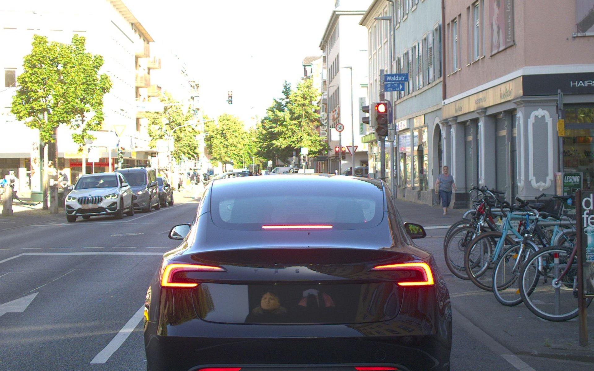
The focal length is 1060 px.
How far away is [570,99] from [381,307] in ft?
67.3

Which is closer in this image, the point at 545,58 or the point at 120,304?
the point at 120,304

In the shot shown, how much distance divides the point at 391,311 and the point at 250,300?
0.77 m

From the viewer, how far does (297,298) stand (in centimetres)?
574

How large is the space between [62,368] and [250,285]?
297 cm

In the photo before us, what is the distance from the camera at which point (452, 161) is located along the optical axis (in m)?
39.3

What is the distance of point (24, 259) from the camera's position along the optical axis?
727 inches

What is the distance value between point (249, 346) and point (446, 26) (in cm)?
3692

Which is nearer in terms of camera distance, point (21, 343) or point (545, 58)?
point (21, 343)

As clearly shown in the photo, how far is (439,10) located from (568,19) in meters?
16.4

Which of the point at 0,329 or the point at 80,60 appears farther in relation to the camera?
the point at 80,60

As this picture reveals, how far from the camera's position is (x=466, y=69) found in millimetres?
38022

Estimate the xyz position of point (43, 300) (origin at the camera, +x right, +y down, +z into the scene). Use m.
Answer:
(-2.93, 1.38, 12.34)

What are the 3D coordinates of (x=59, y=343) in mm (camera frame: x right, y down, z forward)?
(-2078, 1416, 9346)

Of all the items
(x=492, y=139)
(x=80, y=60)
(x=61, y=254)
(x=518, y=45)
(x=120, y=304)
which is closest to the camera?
(x=120, y=304)

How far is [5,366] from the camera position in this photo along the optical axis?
27.3ft

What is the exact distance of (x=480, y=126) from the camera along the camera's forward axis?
34956 millimetres

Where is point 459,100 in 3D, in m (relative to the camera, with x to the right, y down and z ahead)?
(5.92, -2.92, 38.14)

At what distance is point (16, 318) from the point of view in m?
10.8

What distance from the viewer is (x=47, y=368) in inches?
318

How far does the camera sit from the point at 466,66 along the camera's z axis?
3793cm

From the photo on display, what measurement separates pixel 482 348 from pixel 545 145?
18.9 metres

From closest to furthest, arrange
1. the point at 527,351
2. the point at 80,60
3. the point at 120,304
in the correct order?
the point at 527,351, the point at 120,304, the point at 80,60
